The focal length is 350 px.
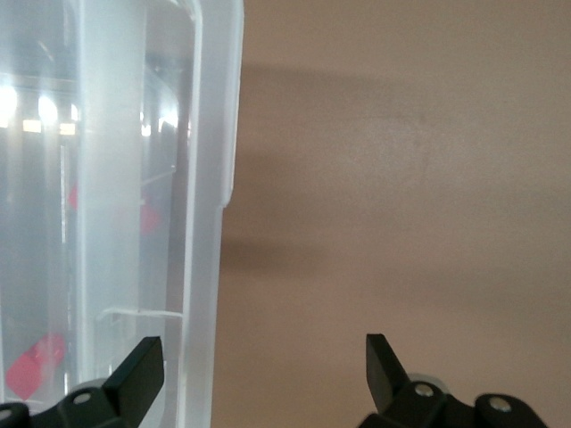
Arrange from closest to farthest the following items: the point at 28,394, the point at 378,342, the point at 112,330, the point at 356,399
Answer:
the point at 378,342, the point at 112,330, the point at 28,394, the point at 356,399

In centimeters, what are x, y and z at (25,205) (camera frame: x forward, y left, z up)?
(27.9, 21.4, 0.8)

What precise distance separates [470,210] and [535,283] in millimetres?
98

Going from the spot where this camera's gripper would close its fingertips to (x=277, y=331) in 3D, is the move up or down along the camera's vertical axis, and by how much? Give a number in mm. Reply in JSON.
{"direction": "down", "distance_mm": 53}

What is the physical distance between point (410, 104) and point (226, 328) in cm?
26.9

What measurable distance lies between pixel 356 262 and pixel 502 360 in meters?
0.179

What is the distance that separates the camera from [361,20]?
0.957 ft

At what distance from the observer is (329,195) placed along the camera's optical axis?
0.315 meters

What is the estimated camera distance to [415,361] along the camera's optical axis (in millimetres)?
339

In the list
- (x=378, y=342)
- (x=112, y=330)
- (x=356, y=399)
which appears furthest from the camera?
(x=356, y=399)

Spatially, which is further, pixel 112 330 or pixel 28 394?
pixel 28 394

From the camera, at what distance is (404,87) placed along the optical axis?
300 millimetres

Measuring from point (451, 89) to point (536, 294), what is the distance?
211 millimetres

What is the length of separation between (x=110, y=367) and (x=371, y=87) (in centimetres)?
29.7

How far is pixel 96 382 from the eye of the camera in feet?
0.704

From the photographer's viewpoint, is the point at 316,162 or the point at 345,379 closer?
the point at 316,162

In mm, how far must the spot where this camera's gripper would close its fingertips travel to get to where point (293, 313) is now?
172

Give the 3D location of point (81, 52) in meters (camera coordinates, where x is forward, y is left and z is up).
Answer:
(0.251, 0.152, 0.120)

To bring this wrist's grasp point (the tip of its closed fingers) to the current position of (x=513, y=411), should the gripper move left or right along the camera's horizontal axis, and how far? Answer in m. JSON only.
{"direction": "right", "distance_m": 0.071}

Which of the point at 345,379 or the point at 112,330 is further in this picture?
the point at 345,379

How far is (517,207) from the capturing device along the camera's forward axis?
316 mm

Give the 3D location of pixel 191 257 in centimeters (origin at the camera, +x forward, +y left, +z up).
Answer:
(18.0, 5.0, -2.2)

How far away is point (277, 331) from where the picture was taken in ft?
1.098

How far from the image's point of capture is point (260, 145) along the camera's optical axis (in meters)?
0.308

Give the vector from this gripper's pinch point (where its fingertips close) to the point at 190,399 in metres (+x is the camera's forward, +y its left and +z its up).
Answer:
(0.029, 0.044, -0.044)

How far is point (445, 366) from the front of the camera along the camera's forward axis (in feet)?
1.115

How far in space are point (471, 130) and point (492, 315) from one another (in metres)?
0.178
